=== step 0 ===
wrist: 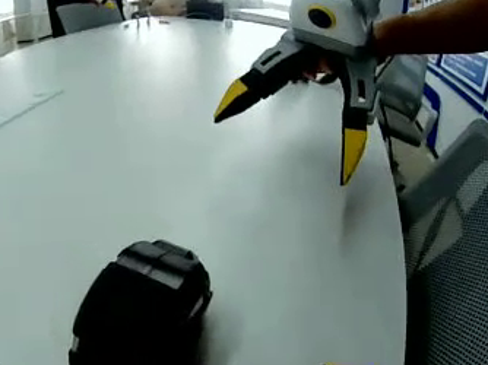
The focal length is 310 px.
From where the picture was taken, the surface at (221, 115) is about 29.9cm away.
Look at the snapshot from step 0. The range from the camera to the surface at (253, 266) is 24.8cm.
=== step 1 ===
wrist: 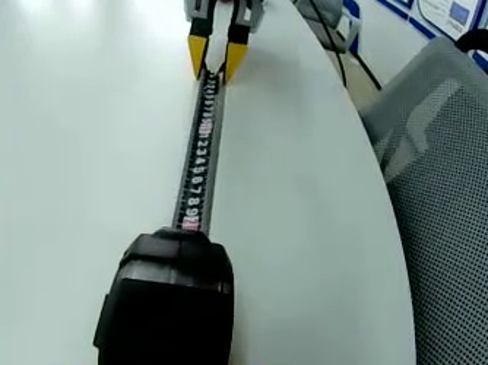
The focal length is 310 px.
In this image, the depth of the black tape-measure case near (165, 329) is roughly 8.1cm.
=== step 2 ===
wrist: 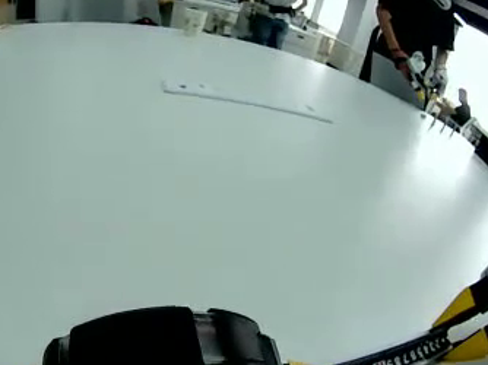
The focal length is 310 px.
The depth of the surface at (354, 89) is 97.0cm.
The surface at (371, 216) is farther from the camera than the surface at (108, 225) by 13.1cm.
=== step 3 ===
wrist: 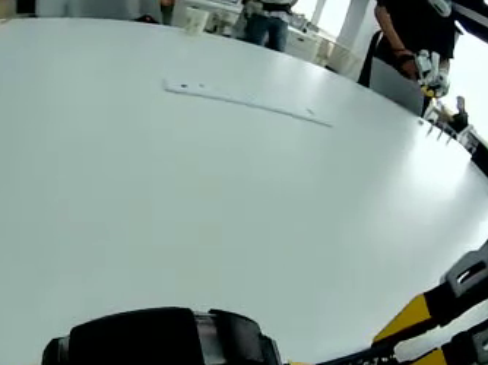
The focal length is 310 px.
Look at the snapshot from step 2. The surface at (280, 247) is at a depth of 24.4cm.
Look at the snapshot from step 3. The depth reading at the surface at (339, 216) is 32.2cm.
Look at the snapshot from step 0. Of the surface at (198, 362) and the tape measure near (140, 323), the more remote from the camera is the surface at (198, 362).
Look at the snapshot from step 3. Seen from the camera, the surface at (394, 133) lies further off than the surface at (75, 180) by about 54.3cm.
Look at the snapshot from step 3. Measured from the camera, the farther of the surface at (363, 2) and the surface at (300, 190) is the surface at (363, 2).
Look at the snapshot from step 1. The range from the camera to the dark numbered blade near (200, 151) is 25.0cm.
